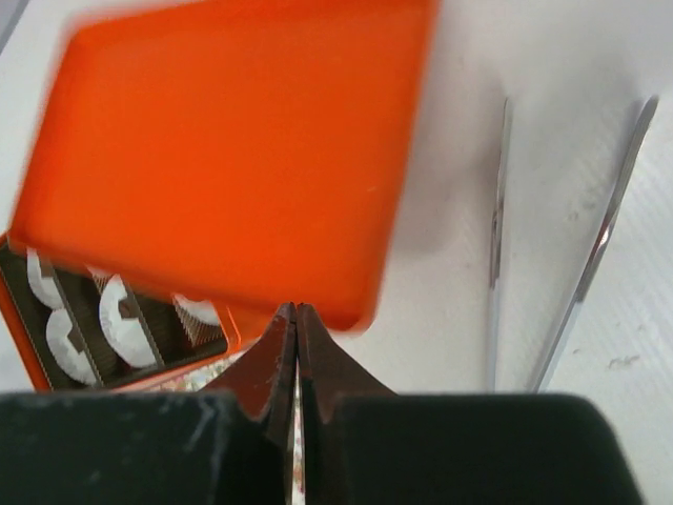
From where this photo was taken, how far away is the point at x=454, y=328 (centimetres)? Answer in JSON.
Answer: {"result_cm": 32}
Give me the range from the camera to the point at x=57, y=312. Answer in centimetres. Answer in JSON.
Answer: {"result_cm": 50}
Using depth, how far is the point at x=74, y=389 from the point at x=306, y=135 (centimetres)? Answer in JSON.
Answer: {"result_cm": 44}
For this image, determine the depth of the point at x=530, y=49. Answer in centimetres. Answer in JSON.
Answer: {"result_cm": 27}
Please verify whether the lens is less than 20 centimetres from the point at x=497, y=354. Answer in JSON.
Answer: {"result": false}
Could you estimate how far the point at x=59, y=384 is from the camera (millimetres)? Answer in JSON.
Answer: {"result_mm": 504}
